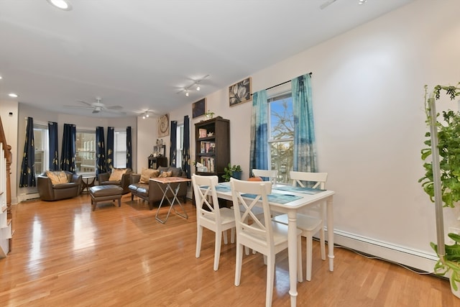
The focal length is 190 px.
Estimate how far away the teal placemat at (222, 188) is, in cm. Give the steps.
Edge pixels: (215, 187), (231, 189)
Real size ≈ 17.9 cm
Size in pixels = √((231 - 215)² + (189 - 187)²) = 16 px
Distance from the camera = focal length × real size / size in pixels = 190 × 17.9 / 16 = 212.6 cm
